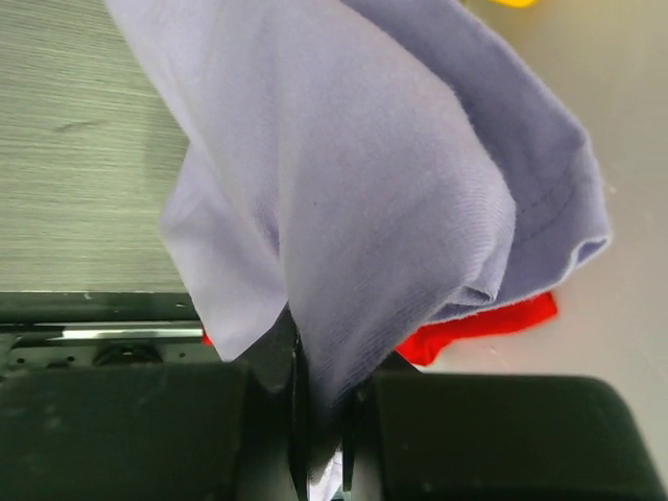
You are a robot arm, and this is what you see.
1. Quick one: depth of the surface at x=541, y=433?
30 millimeters
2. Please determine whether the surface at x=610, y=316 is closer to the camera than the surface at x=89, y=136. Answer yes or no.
yes
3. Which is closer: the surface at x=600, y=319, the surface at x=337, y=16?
the surface at x=337, y=16
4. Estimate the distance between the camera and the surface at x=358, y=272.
95 millimeters
